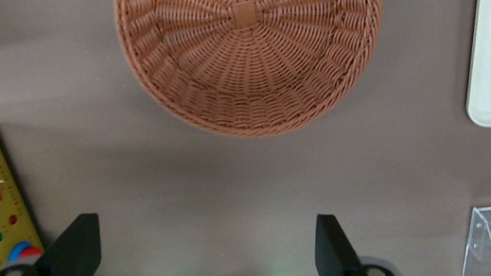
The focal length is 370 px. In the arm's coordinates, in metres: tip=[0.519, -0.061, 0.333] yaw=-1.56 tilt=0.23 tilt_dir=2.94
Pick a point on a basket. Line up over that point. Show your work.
Basket: at (249, 3)
Where the gripper would land: (239, 47)
Gap right in the picture ~ 0.013 m
Gap up in the picture ~ 0.054 m
Picture right, in the arm's axes = (cos(yaw), sin(yaw)) = (cos(-1.56), sin(-1.56)) = (0.011, -1.000)
Picture up, in the arm's axes = (-sin(yaw), cos(yaw)) = (1.000, 0.011)
Move = gap right * picture right + gap up * picture up = 0.013 * (0.011, -1.000) + 0.054 * (1.000, 0.011) = (0.054, -0.012) m
Goal = tip + move = (0.519, -0.061) + (0.054, -0.012) = (0.573, -0.073) m
Distance to move = sqrt(0.054**2 + (-0.012)**2) = 0.055 m
Lined up to begin with (within 0.02 m)? 0.055 >= 0.02, so no
